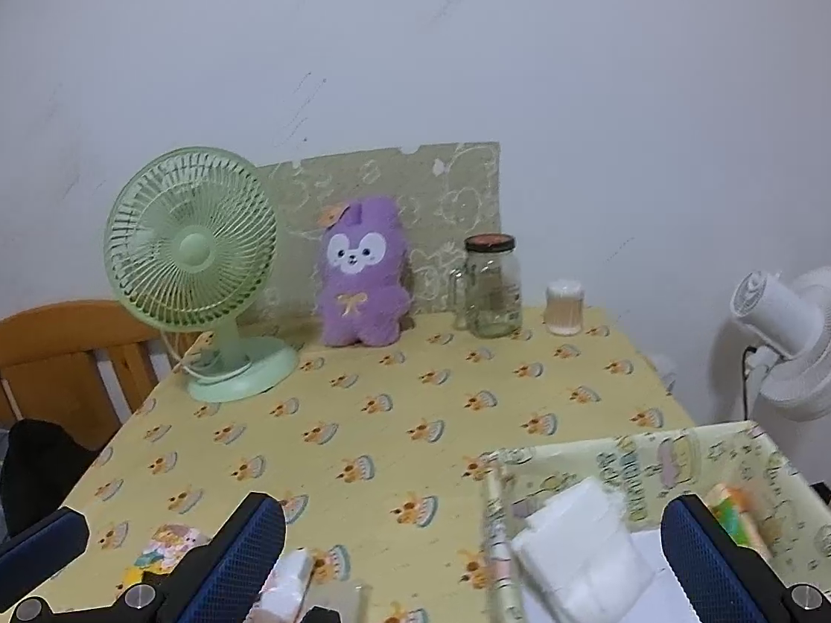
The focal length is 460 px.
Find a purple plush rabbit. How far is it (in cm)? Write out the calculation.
Position in the image: (360, 284)
Opposite edges: (319, 272), (406, 272)
Size in the image = 406 − 319 = 87 px
Physical size ≈ 13.1 cm
Depth = focal length × physical size ÷ size in the image = 460 × 13.1 ÷ 87 = 69.3 cm
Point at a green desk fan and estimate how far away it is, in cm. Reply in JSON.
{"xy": [193, 273], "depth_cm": 43.1}
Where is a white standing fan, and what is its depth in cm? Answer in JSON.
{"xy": [803, 340], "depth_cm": 63.0}
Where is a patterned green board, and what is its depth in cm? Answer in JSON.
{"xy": [446, 191], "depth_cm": 69.0}
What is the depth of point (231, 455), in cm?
44.5
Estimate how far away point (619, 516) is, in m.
0.265
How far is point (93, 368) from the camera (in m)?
0.738
